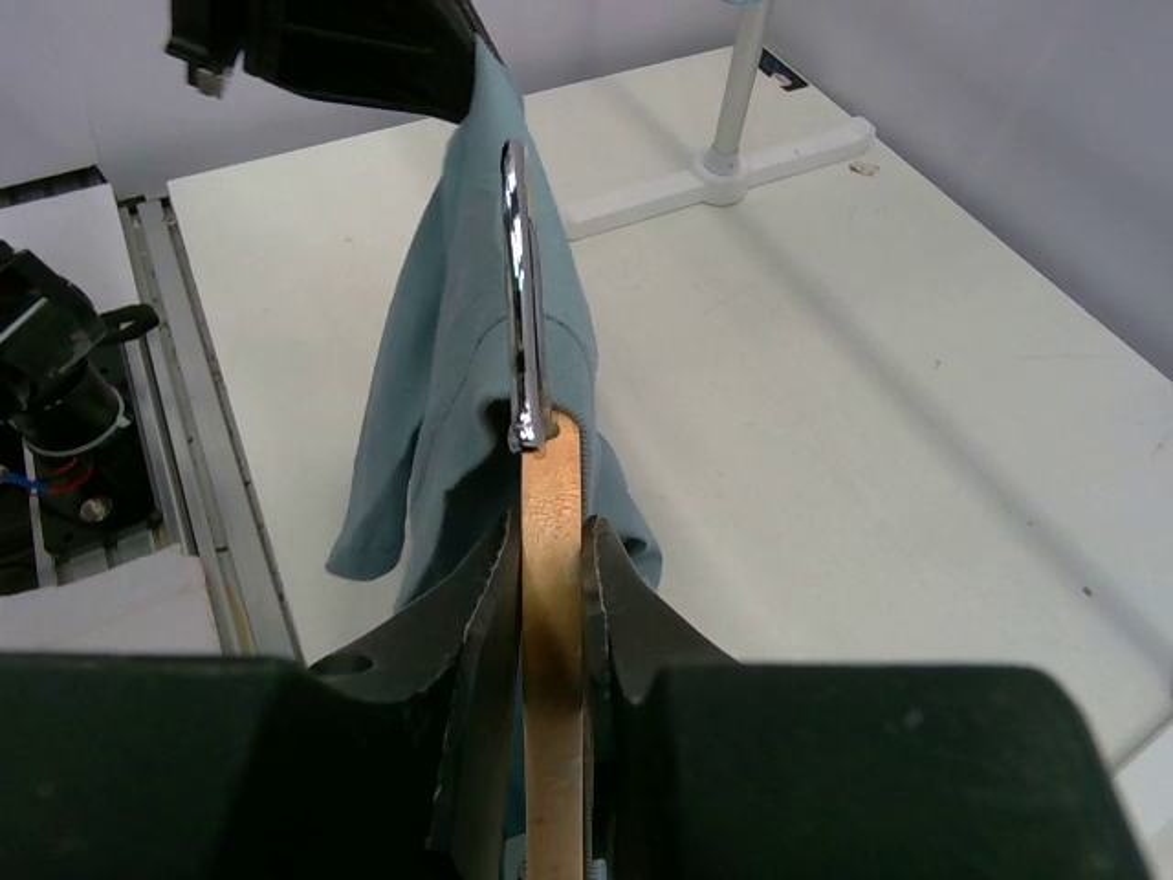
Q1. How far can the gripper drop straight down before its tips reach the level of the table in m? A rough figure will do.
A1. 0.31

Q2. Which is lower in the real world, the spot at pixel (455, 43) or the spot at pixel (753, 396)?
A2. spot at pixel (753, 396)

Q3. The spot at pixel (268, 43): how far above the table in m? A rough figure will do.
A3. 0.33

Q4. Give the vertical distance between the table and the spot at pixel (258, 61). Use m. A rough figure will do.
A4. 0.32

